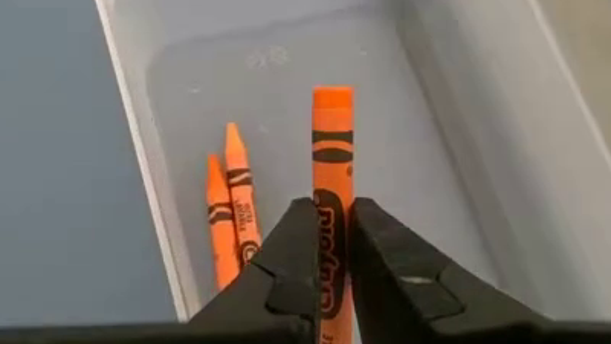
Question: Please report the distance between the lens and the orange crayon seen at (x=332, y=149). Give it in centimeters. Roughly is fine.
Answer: 10 centimetres.

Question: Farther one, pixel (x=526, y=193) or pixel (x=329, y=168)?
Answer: Pixel (x=526, y=193).

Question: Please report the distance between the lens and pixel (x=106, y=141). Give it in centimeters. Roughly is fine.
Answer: 18 centimetres.

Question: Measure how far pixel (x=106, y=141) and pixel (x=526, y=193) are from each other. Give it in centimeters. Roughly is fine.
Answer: 15 centimetres.

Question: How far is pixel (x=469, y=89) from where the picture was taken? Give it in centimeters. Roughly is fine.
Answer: 19 centimetres.

